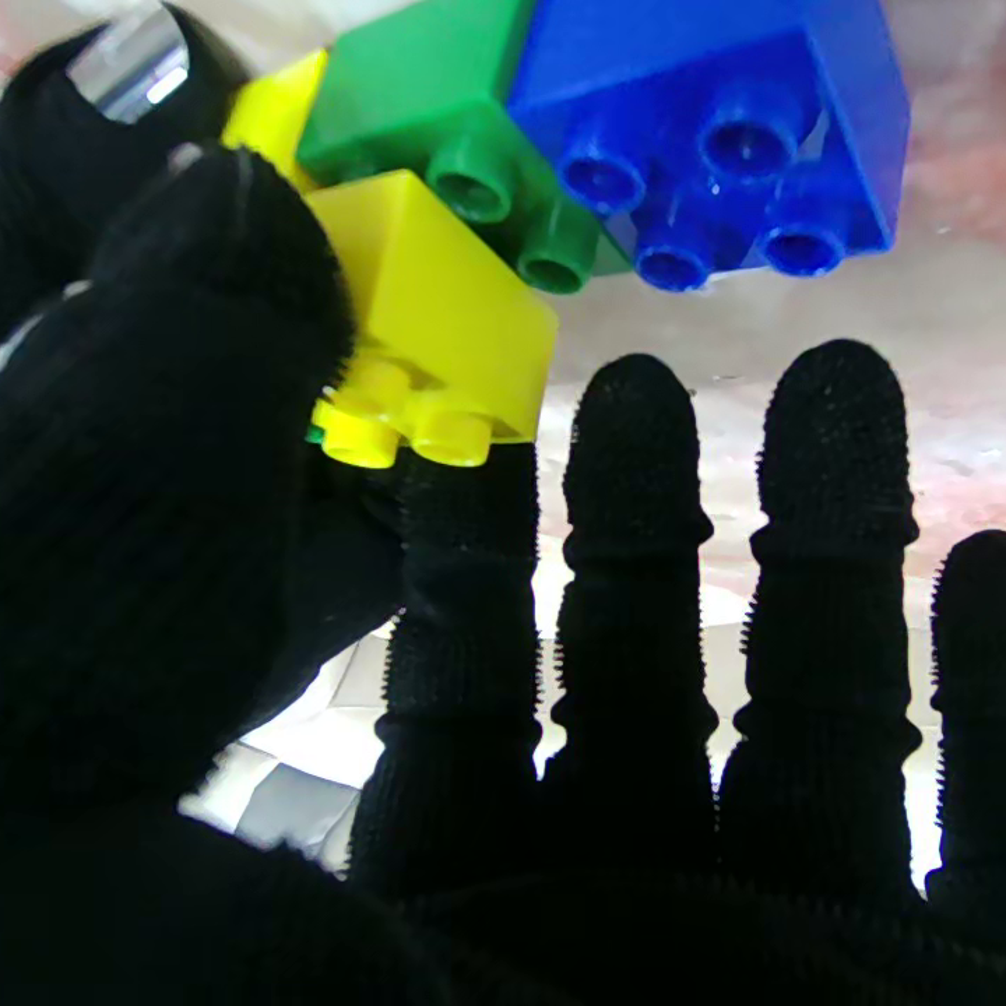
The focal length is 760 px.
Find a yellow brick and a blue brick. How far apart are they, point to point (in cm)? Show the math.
Yellow brick: at (446, 379), depth ≈ 9.0 cm
Blue brick: at (713, 109), depth ≈ 6.9 cm
Offset in the image plane ≈ 3.5 cm
Depth offset = 9.0 − 6.9 = 2.1 cm
Total distance = √(offset in the image plane² + depth offset²) = √(3.5² + 2.1²) = 4.1 cm
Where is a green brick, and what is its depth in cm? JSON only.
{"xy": [408, 109], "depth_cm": 8.2}
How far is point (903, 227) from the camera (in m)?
0.115
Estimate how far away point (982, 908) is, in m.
0.102
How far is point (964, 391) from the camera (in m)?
0.159
